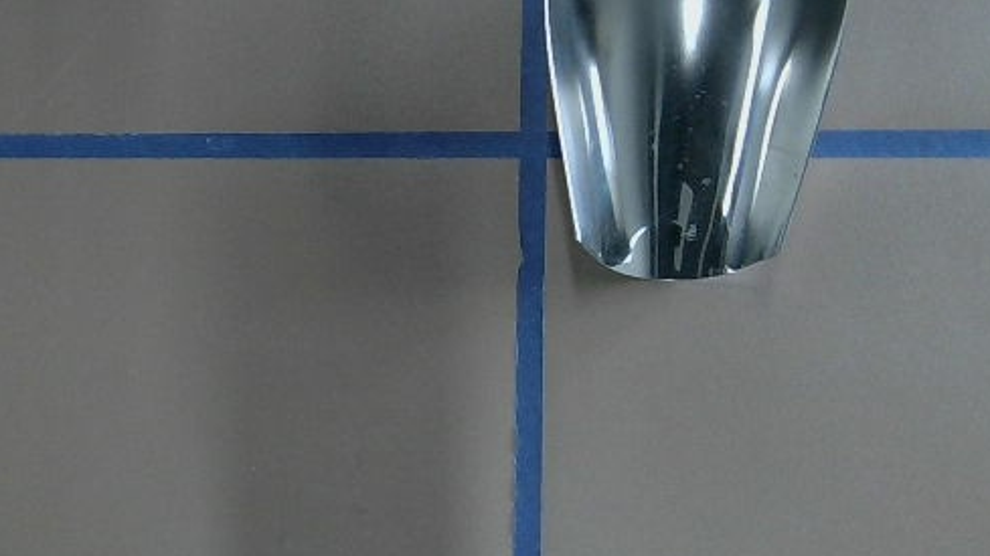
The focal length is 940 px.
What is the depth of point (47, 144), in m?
0.378
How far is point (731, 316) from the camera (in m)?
0.339
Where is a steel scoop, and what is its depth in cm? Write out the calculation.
Location: (697, 61)
Opposite edges: (545, 9), (845, 9)
Size in pixels = 845 - 545 = 300 px
True size: about 9.5 cm
Depth = focal length * true size / size in pixels = 940 * 9.5 / 300 = 29.8 cm
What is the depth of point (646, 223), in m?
0.327
